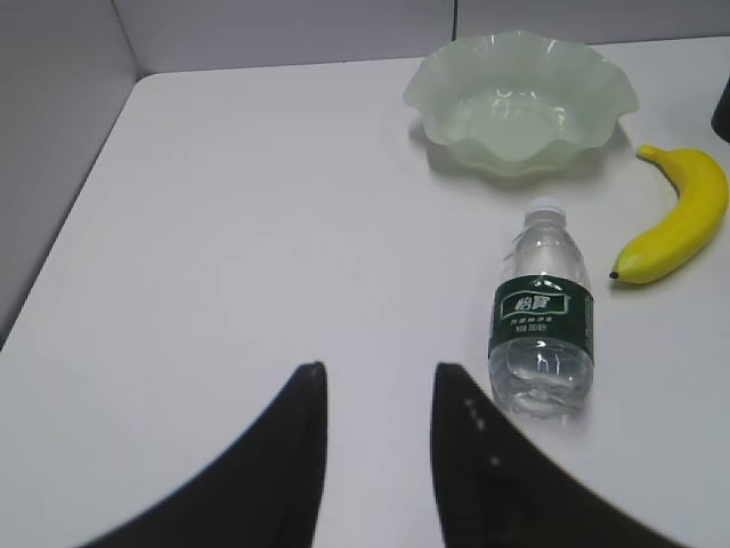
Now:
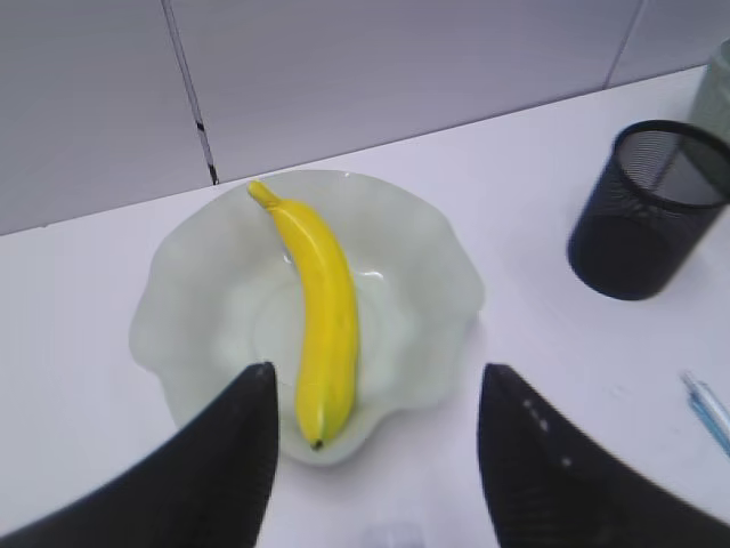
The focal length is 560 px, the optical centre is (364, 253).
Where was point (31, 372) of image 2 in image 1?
[333, 123]
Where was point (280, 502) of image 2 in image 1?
[472, 203]
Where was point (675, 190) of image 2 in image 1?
out of view
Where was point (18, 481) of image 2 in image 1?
[322, 166]
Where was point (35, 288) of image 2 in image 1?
[339, 87]
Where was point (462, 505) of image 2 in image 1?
[595, 228]
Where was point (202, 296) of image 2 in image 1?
[443, 96]
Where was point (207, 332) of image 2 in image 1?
[442, 117]
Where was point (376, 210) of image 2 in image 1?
[574, 64]
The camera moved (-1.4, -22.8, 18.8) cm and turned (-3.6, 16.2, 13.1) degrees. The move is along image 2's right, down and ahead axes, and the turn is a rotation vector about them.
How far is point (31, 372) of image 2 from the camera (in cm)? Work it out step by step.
In image 1: (333, 123)
Lens distortion: small
With the camera's turn undone = (333, 123) rotated by (3.6, -16.2, -13.1) degrees = (130, 106)
Shift in y = 106 - 372 = -266 px
Pixels from centre = 106 - 253 = -147 px
Depth = (focal length × move down - pixels from centre × move ahead) / shift = (560 × (-22.8) - (-147) × 18.8) / (-266) = (-12768 - (-2763.6)) / (-266) = -10004.4 / (-266) = 37.6 cm
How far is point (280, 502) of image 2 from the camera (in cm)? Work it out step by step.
In image 1: (472, 203)
Lens distortion: small
With the camera's turn undone = (472, 203) rotated by (3.6, -16.2, -13.1) degrees = (296, 163)
Shift in y = 163 - 502 = -339 px
Pixels from centre = 163 - 253 = -90 px
Depth = (focal length × move down - pixels from centre × move ahead) / shift = (560 × (-22.8) - (-90) × 18.8) / (-339) = (-12768 - (-1692)) / (-339) = -11076 / (-339) = 32.7 cm
